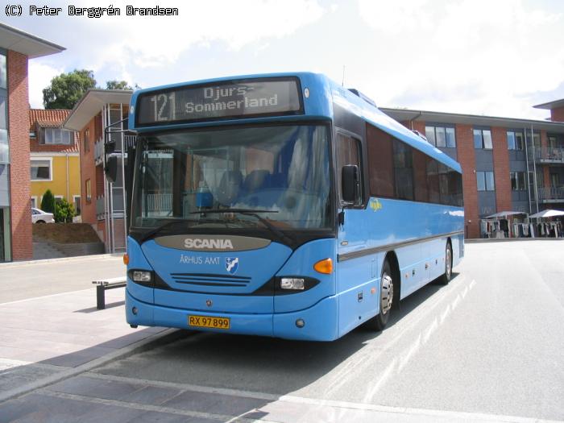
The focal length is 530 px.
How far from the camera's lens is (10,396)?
492cm

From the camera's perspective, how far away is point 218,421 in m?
4.30

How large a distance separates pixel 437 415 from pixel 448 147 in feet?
149

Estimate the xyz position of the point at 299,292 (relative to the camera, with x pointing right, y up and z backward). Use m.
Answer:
(0.18, -0.82, -5.43)

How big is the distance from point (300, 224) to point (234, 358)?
199cm

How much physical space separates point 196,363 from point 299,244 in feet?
6.39

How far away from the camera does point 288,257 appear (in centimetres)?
544

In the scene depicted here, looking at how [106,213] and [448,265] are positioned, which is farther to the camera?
[106,213]

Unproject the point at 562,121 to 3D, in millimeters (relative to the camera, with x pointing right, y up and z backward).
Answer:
(31102, 9995, -59250)

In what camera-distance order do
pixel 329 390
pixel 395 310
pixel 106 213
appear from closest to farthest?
pixel 329 390 < pixel 395 310 < pixel 106 213

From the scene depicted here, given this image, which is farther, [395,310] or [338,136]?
[395,310]

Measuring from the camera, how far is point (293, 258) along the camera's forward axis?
5.43 m

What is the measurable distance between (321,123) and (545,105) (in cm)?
6198

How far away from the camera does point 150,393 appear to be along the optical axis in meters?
5.05

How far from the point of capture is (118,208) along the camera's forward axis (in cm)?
3156

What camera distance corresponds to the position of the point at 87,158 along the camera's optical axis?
3862cm

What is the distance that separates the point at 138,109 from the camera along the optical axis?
6.37 metres

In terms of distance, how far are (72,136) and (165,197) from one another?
45.9m

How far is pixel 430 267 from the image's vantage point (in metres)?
10.8

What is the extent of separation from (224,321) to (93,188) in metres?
34.0

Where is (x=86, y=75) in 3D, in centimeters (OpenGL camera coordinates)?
(-2314, 1612, -6334)

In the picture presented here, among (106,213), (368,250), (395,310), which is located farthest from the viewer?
(106,213)

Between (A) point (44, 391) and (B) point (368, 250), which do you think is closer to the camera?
(A) point (44, 391)
